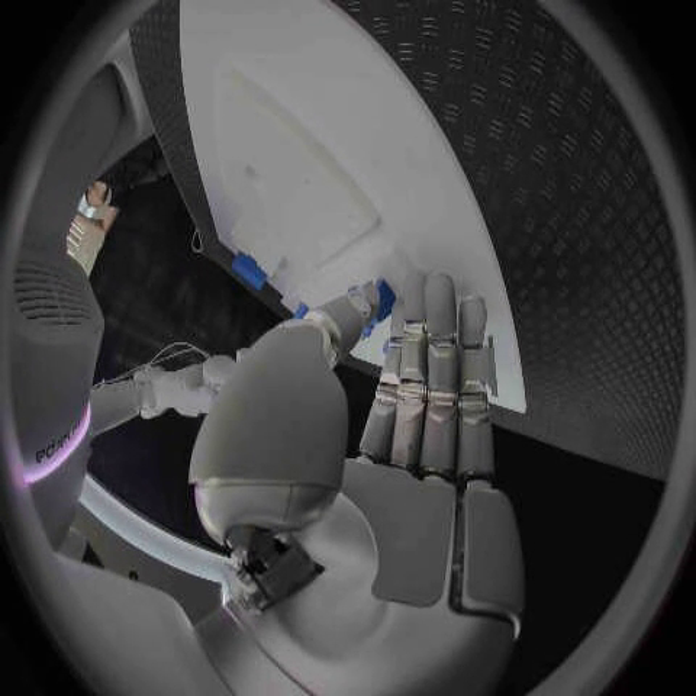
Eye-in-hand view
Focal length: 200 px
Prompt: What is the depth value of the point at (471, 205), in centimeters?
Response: I'd say 7 centimeters.

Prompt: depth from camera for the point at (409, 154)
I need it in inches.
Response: Looks like 3 inches.

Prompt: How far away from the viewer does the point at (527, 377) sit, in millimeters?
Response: Its depth is about 133 millimeters.

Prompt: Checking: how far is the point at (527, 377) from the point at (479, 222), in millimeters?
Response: Around 132 millimeters, point to point.

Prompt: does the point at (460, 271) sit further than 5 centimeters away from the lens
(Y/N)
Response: Y

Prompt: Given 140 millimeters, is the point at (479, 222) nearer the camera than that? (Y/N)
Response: Y

